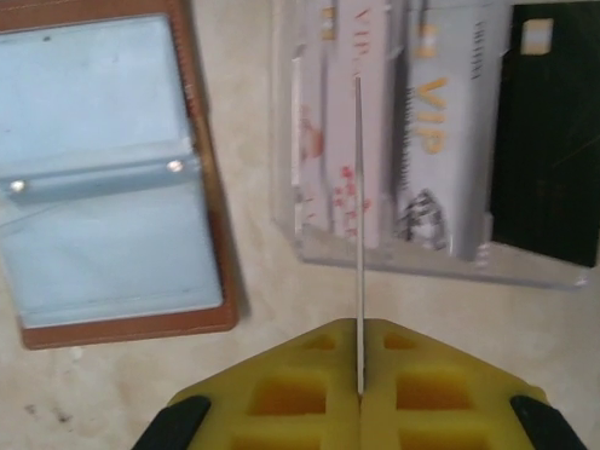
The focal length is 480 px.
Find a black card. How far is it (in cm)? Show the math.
Pixel: (559, 130)
Edge pixels: (537, 253), (572, 1)
Size in pixels = √((572 - 537)² + (253 - 1)²) = 254 px
True size ≈ 8.4 cm
Distance = focal length × true size / size in pixels = 480 × 8.4 / 254 = 15.9 cm
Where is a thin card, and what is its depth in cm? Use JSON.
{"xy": [375, 136], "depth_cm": 17.1}
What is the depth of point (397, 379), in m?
0.069
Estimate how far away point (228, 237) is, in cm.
22.3
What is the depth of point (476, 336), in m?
0.235
